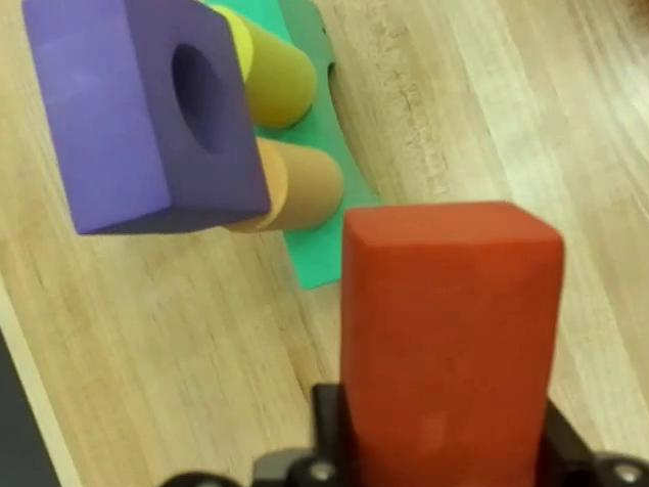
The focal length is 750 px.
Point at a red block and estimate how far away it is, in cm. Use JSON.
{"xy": [449, 373], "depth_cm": 14.1}
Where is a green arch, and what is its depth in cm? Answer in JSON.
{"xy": [324, 256], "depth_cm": 36.6}
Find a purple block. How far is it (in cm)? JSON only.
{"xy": [101, 106], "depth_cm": 22.4}
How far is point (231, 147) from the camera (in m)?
0.265
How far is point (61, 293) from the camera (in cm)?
51.9
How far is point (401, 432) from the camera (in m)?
0.145
